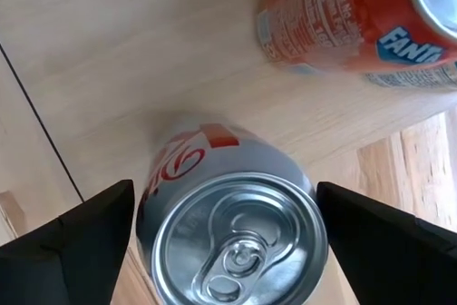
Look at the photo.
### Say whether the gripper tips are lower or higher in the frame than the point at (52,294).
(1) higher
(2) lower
1

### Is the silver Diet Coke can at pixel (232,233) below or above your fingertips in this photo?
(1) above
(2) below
2

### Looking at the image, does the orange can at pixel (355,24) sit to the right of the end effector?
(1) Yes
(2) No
1

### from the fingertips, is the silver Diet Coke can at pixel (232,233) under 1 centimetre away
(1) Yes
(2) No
2

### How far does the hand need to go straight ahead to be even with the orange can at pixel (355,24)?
1.1 centimetres

